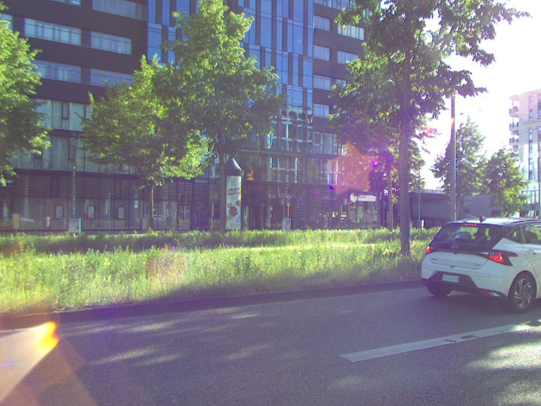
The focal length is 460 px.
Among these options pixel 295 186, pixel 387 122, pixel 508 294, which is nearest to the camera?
pixel 508 294

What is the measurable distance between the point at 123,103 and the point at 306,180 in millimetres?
26906

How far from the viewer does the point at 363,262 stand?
9461 millimetres

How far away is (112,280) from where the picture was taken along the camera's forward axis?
7344 mm

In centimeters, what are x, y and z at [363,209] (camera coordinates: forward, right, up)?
(5706, 1148, -78)

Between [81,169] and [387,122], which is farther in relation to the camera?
[81,169]

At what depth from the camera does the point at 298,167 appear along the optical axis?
2114 inches

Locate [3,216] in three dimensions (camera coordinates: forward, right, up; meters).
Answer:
(38.70, -21.89, -1.03)

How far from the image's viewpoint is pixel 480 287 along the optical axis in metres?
7.07

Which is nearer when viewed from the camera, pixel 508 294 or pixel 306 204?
pixel 508 294

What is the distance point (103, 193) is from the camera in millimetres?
42583

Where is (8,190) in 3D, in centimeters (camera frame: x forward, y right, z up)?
(3885, -2156, 99)

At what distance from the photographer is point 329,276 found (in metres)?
8.77

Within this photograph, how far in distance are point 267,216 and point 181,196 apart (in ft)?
33.3

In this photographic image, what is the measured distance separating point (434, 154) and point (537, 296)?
40696 millimetres

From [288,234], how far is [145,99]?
49.1ft

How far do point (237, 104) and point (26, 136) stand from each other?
13.2m

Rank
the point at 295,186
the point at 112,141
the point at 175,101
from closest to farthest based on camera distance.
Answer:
1. the point at 175,101
2. the point at 112,141
3. the point at 295,186

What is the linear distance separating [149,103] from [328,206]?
31.1 meters

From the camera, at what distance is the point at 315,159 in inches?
2312

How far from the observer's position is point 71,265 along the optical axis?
7.90 m

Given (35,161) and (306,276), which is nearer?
(306,276)

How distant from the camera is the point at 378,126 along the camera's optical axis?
915 inches
